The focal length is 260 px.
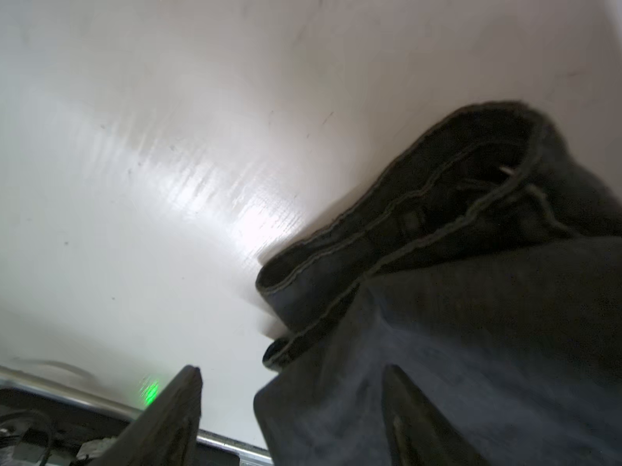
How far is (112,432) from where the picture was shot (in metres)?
0.19

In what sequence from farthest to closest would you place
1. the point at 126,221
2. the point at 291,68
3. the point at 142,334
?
the point at 142,334
the point at 126,221
the point at 291,68

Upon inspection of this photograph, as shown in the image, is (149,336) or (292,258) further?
(149,336)

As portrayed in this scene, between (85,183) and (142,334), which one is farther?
(142,334)

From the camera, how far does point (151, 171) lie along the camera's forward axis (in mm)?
111

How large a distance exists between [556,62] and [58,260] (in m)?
0.24

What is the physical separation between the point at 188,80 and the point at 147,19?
21 mm

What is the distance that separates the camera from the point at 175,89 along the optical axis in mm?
97

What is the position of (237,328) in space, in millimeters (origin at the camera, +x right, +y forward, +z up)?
(-48, 164, -57)

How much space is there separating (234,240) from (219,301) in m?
0.04

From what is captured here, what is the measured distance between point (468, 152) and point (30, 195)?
0.642 ft

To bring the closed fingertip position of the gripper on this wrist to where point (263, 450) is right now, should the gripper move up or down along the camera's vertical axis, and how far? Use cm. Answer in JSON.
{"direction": "down", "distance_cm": 14.4}

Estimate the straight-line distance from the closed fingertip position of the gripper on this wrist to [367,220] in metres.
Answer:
0.07

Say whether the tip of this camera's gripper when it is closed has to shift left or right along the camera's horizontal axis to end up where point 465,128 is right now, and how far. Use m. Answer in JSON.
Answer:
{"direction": "right", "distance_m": 0.072}

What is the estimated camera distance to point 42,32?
0.08 meters

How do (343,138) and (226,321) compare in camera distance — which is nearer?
(343,138)

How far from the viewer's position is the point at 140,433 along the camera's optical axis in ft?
0.20

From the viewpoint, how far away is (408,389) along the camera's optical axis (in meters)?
0.08

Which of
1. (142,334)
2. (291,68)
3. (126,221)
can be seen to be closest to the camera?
(291,68)

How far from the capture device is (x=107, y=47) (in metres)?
0.09

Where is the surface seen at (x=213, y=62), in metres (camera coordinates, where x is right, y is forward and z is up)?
(-0.037, 0.095, 0.060)

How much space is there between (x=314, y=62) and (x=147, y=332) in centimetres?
16.9

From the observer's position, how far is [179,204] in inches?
4.72

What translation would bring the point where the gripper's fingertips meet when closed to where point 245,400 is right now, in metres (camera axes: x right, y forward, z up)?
(-0.044, 0.109, -0.073)

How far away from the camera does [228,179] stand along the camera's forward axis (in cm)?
11.7

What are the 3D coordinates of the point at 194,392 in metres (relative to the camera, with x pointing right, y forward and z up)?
(-0.040, 0.086, -0.050)

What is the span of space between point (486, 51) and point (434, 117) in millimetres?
26
